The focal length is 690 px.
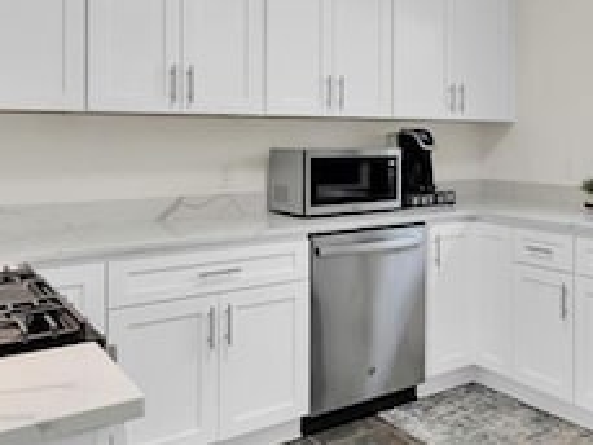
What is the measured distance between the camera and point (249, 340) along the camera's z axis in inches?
120

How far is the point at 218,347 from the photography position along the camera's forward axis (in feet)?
9.80

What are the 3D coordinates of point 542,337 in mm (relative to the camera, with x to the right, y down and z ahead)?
(1166, 546, 3160)

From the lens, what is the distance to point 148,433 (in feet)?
9.44

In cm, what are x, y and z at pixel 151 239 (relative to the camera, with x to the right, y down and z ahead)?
(-51, 4, 291)

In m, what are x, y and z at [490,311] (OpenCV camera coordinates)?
(1.01, 0.46, 3.49)

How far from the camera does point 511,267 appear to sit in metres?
3.33

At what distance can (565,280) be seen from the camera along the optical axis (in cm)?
300

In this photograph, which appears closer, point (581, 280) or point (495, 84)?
point (581, 280)

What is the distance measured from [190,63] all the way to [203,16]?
213mm

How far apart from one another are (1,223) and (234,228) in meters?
0.87

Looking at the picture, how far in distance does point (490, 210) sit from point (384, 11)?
3.89ft

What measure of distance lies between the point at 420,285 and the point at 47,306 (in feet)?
6.42

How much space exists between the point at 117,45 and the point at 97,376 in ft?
6.37

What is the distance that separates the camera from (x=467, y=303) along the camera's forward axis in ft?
11.6

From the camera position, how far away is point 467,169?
425 cm

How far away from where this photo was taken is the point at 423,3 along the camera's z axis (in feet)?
11.8

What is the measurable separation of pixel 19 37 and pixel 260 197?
1301mm

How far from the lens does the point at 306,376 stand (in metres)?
3.19

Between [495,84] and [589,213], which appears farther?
[495,84]

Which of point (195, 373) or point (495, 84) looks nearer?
point (195, 373)
